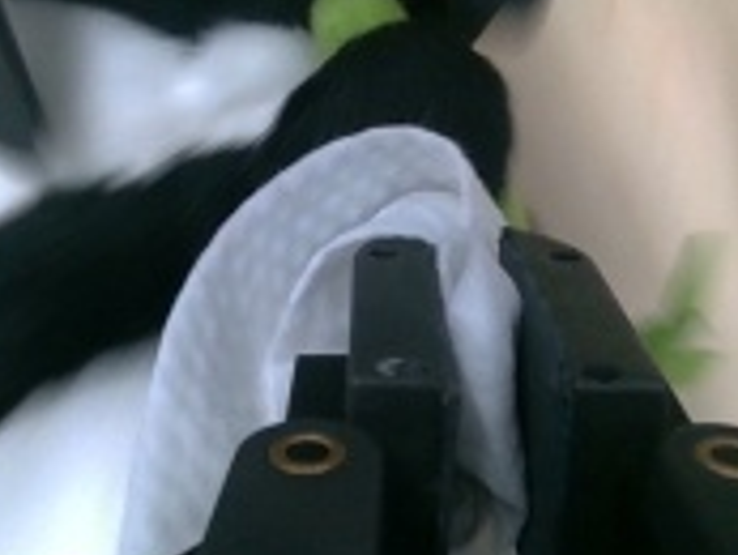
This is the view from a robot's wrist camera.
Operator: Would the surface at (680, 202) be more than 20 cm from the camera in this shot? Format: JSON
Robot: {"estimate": true}
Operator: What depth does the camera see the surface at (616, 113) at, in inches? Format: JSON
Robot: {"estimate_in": 11.2}
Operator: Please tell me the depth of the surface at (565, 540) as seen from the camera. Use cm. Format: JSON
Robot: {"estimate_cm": 7.8}
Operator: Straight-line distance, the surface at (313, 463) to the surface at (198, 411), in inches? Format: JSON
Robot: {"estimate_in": 1.7}
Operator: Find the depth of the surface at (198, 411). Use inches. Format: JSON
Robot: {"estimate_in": 4.5}
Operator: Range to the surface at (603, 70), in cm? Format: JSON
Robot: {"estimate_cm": 29.0}
